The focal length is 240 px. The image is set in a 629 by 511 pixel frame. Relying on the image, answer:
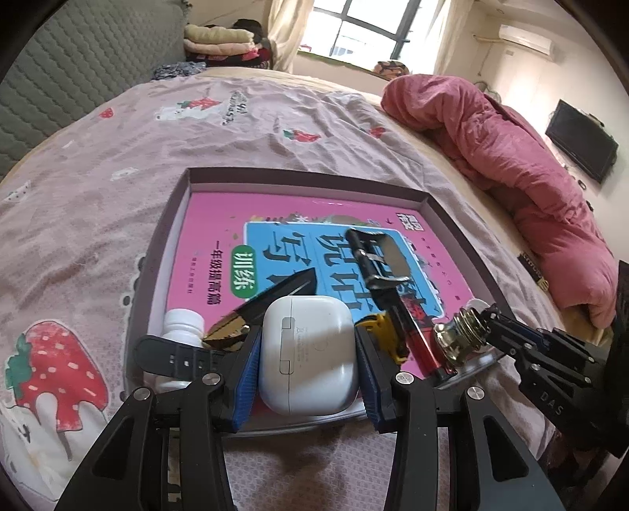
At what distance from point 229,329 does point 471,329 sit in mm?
157

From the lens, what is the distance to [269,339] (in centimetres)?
10.0

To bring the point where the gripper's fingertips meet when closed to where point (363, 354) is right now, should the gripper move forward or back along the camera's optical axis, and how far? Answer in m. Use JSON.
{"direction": "back", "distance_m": 0.039}

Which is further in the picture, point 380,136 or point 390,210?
point 380,136

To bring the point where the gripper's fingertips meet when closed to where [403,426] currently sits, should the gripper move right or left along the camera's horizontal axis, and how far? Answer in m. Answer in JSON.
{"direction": "right", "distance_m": 0.028}

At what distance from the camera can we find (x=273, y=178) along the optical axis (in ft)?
0.784

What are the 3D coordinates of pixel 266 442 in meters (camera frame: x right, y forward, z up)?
(-0.025, 0.110, -0.097)

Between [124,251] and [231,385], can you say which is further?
[124,251]

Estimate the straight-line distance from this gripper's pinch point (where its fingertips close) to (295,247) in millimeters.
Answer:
93

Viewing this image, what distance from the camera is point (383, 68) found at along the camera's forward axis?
1999mm

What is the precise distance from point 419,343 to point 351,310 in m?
0.058

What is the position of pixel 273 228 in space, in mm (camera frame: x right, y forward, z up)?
(-33, 216, 37)

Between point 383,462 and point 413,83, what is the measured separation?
3.575 feet

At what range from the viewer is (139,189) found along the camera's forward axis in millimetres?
207

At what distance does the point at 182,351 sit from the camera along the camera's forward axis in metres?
0.100

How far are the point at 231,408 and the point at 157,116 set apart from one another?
538mm

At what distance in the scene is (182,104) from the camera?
0.407 meters

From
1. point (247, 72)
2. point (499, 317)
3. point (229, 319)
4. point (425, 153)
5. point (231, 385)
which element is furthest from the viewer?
point (247, 72)

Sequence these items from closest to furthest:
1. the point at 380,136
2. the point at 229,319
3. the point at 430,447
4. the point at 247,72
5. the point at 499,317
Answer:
the point at 430,447 < the point at 229,319 < the point at 499,317 < the point at 380,136 < the point at 247,72

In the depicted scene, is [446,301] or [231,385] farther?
[446,301]

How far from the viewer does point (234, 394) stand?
0.070 m

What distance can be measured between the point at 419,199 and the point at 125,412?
0.351 metres

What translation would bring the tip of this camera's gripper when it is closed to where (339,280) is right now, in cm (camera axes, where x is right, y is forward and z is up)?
(2.3, 6.3, 2.7)

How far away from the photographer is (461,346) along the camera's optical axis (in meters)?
0.142

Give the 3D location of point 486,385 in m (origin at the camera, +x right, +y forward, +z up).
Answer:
(0.163, 0.162, -0.107)

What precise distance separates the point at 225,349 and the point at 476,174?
2.629 feet

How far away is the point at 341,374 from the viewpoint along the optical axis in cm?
9.0
